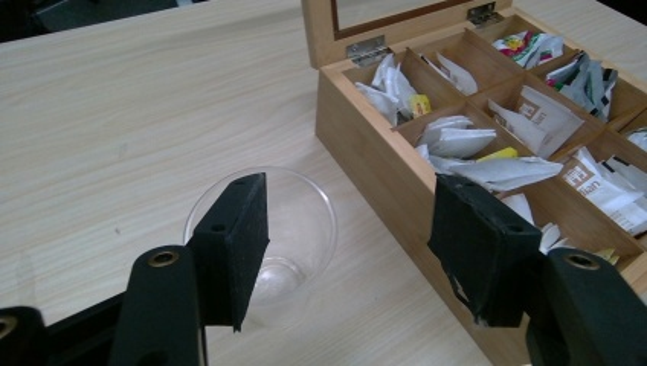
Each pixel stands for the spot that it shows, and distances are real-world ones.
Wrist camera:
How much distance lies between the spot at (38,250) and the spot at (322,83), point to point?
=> 9.6 inches.
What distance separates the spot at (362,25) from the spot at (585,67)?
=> 7.5 inches.
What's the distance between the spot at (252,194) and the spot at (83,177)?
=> 10.2 inches.
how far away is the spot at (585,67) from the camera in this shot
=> 10.8 inches.
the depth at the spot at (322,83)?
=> 10.3 inches.
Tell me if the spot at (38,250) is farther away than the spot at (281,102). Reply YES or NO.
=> NO.
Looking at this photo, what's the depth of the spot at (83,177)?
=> 10.8 inches.
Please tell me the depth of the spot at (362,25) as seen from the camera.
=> 10.3 inches.
